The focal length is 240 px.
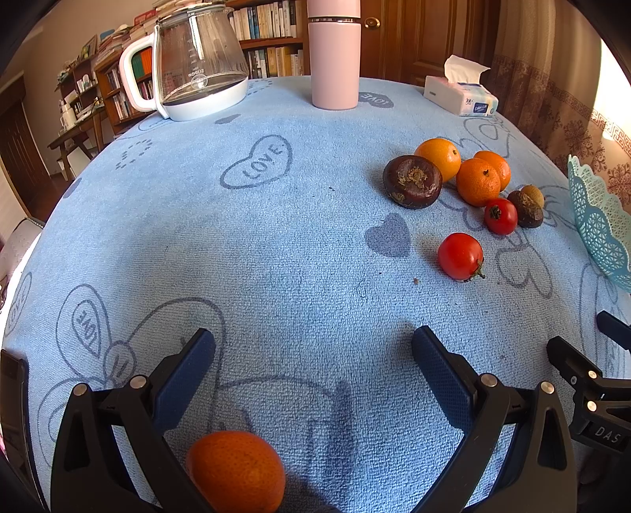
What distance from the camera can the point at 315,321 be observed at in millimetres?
115

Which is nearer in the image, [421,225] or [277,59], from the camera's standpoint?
[421,225]

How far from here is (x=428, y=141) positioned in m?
0.16

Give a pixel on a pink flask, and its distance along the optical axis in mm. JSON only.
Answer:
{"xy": [334, 55], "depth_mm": 211}

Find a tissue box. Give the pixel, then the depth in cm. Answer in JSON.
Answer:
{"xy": [460, 95], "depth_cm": 26.6}

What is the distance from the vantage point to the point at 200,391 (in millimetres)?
92

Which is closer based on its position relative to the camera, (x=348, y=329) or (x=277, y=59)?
(x=348, y=329)

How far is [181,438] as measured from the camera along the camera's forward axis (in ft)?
0.25

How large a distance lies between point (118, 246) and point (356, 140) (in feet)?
0.76

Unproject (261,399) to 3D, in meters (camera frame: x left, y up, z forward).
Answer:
(0.023, -0.061, 0.092)

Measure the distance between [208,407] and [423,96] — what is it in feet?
1.66

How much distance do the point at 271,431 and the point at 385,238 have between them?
0.12 metres

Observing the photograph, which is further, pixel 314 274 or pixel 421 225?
pixel 421 225

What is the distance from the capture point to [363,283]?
0.415 feet

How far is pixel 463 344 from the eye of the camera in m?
0.10

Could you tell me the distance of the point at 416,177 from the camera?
149mm

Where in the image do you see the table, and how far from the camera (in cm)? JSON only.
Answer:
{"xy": [276, 237], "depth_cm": 14.6}

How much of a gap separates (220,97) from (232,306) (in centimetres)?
31.6

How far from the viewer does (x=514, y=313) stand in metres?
0.11

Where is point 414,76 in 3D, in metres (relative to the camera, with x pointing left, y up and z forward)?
(-0.505, 0.917, 0.874)

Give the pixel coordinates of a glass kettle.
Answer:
(197, 63)
